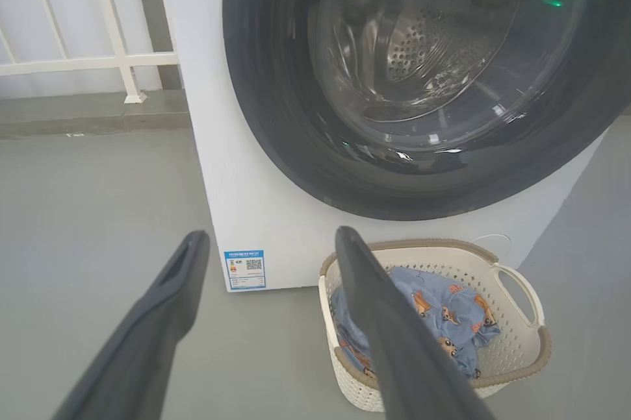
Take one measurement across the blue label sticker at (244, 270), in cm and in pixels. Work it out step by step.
True size ≈ 6.3 cm
Opposite edges: (226, 271), (263, 269)
Size in pixels = sqrt((263 - 226)^2 + (271 - 269)^2) = 37 px
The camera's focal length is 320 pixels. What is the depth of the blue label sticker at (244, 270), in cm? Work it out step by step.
Depth = focal length * true size / size in pixels = 320 * 6.3 / 37 = 54.5 cm
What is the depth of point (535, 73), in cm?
38.0
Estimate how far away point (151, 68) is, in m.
1.060
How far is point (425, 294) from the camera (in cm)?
49.3
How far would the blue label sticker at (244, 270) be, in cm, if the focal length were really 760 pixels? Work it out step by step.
Depth = focal length * true size / size in pixels = 760 * 6.3 / 37 = 129.4 cm
